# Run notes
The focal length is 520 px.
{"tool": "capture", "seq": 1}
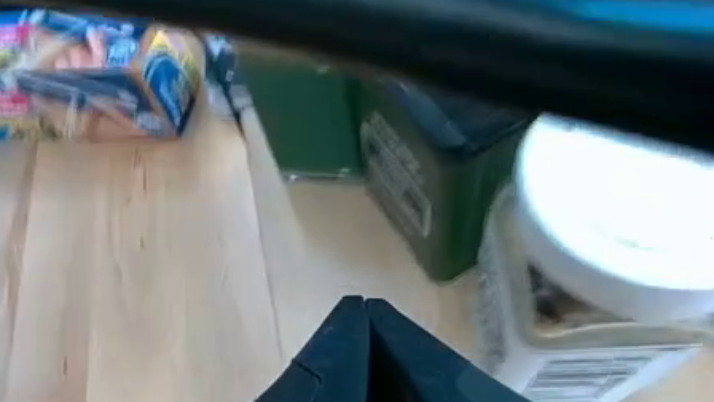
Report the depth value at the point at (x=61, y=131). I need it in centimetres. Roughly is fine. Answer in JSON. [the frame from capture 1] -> {"estimate_cm": 32}
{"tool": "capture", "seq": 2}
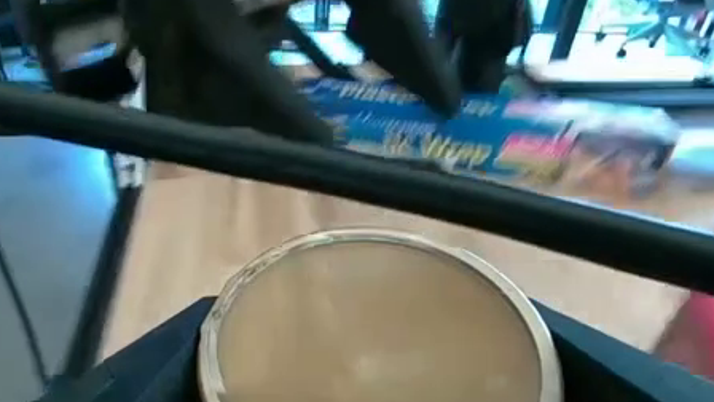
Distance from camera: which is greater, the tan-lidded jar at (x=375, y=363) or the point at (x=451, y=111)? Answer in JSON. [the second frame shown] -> {"estimate": "point at (x=451, y=111)"}
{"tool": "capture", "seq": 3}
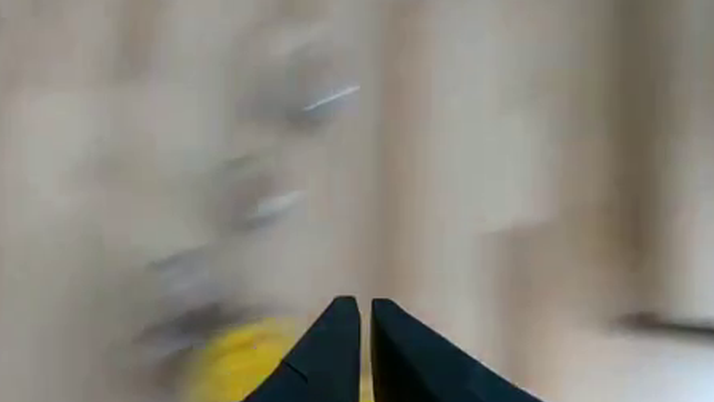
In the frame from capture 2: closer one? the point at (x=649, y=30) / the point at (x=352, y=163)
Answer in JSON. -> {"estimate": "point at (x=352, y=163)"}
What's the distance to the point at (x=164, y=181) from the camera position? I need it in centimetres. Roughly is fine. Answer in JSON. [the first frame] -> {"estimate_cm": 30}
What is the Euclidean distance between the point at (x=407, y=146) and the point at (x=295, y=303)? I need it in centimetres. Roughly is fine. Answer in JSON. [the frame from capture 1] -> {"estimate_cm": 8}
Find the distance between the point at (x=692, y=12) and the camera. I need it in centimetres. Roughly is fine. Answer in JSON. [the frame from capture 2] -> {"estimate_cm": 318}
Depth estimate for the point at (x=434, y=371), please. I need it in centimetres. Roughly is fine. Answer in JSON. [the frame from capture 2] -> {"estimate_cm": 8}
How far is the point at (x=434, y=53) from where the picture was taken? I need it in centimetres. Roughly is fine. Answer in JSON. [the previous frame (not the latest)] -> {"estimate_cm": 20}
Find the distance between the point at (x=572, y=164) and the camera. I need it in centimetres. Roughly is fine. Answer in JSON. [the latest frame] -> {"estimate_cm": 39}
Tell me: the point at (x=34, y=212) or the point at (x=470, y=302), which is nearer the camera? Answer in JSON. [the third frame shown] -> {"estimate": "point at (x=34, y=212)"}
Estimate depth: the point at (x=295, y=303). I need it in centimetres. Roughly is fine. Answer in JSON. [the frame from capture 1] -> {"estimate_cm": 20}
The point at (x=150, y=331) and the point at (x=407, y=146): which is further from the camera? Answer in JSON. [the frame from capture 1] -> {"estimate": "point at (x=150, y=331)"}
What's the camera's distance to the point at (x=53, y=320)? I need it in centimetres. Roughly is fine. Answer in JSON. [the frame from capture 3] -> {"estimate_cm": 30}
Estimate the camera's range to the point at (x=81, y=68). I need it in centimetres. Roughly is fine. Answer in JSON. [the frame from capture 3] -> {"estimate_cm": 33}
